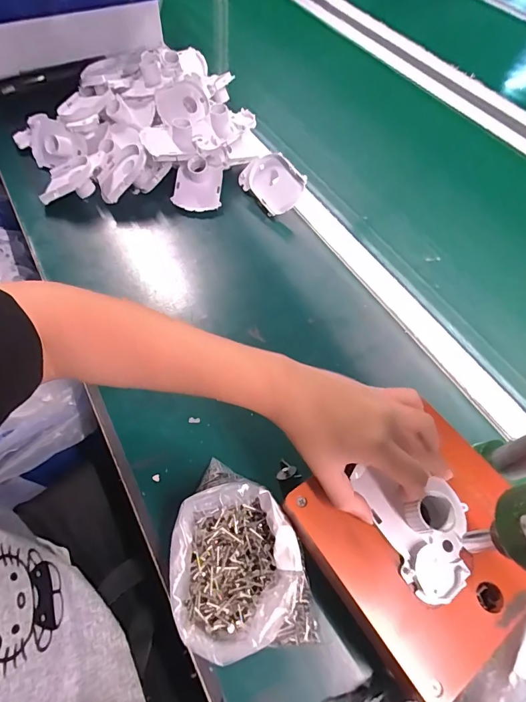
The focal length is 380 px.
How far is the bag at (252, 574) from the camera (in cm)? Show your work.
Edges: (217, 460), (217, 666)
Actual span ≈ 16.5 cm
Span in pixels = 666 - 460 = 206 px
Distance = focal length * actual span / span in pixels = 380 * 16.5 / 206 = 30.4 cm
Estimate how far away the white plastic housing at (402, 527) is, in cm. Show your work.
Edges: (362, 465), (438, 605)
Actual span ≈ 11.2 cm
Span in pixels = sqrt((438 - 362)^2 + (605 - 465)^2) = 159 px
Distance = focal length * actual span / span in pixels = 380 * 11.2 / 159 = 26.8 cm
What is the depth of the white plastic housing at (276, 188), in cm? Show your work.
Edges: (248, 162), (294, 207)
Actual span ≈ 9.1 cm
Span in pixels = sqrt((294 - 248)^2 + (207 - 162)^2) = 64 px
Distance = focal length * actual span / span in pixels = 380 * 9.1 / 64 = 54.0 cm
